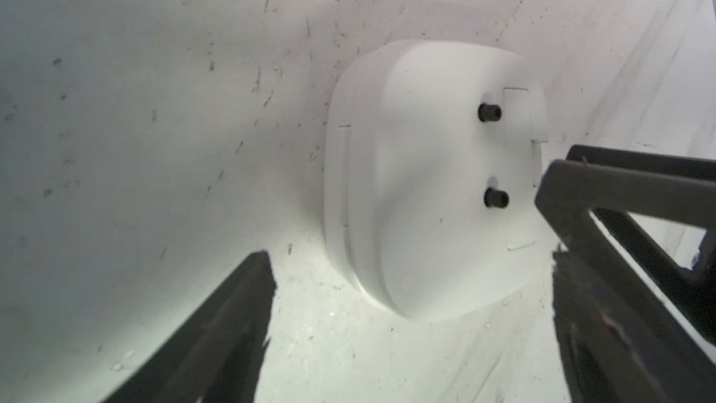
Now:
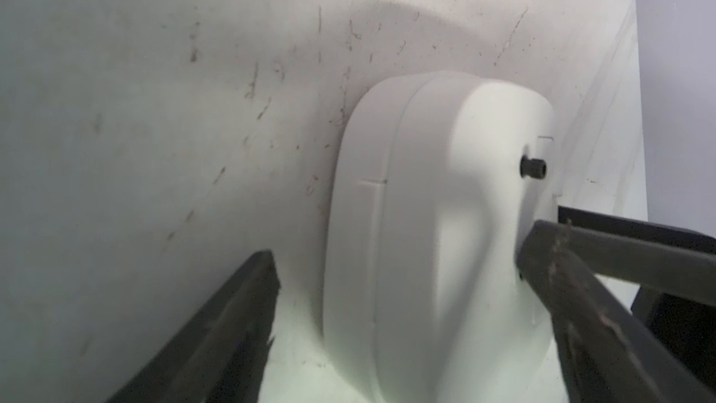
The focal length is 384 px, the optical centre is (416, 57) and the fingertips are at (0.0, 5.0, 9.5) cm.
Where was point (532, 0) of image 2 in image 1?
out of view
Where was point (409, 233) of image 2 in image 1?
[361, 162]
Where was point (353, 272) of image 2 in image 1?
[336, 200]
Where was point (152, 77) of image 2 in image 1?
[185, 84]
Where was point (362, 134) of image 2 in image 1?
[337, 102]
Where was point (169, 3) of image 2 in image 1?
[191, 33]
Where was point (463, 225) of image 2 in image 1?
[403, 155]
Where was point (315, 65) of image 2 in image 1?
[308, 62]
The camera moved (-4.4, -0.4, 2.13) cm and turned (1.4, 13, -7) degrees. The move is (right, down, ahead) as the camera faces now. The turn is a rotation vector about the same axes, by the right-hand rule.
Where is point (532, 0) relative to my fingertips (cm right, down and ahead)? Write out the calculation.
Same point in image 1: out of view, so can't triangulate
Estimated depth ≈ 23.6 cm
Right of the camera ≈ 7.2 cm
Down from the camera ≈ -3.3 cm
Offset = (right, down, depth) - fingertips = (7.2, -3.3, 23.6) - (0.0, 5.0, 9.5) = (7.2, -8.3, 14.1) cm
Between the fingers? no
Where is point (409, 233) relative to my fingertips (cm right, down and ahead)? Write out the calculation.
Same point in image 1: (361, 162)
Lens distortion: small
With the camera's turn undone = (361, 162) rotated by (-1.4, -13, 7) degrees = (253, 166)
Parallax in x = 253 - 409 = -156 px
Pixels from centre = 253 - 416 = -163 px
Depth = (focal length * move right - pixels from centre * move ahead) / parallax = (384 * (-4.4) - (-163) * 2.13) / (-156) = (-1689.6 - (-347.19)) / (-156) = -1342.41 / (-156) = 8.6 cm
Right of the camera ≈ -0.2 cm
Down from the camera ≈ 3.7 cm
Offset = (right, down, depth) - fingertips = (-0.2, 3.7, 8.6) - (0.0, 5.0, 9.5) = (-0.2, -1.3, -0.9) cm
Between the fingers? maybe
